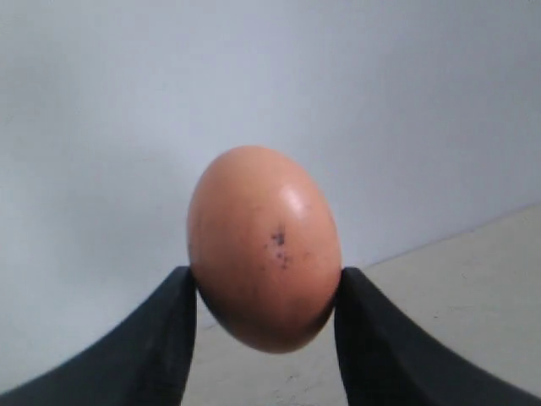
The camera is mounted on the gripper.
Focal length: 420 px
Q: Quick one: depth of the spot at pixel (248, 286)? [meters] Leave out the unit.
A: 0.100
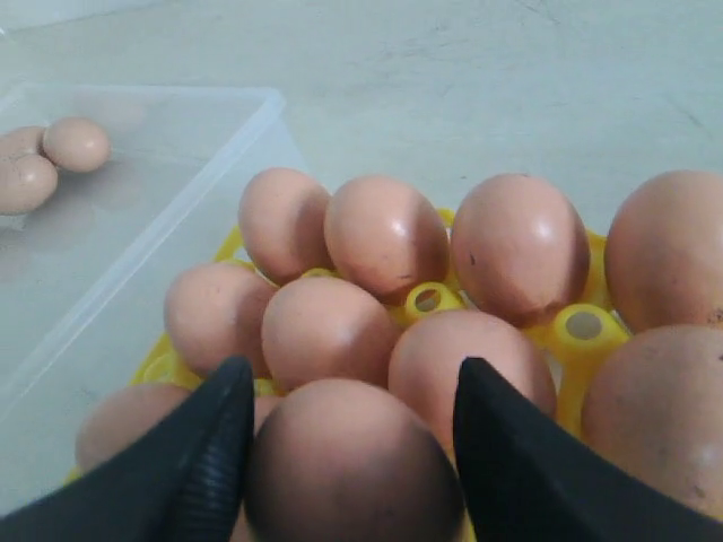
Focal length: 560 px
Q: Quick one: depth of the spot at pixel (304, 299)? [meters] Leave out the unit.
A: 0.174
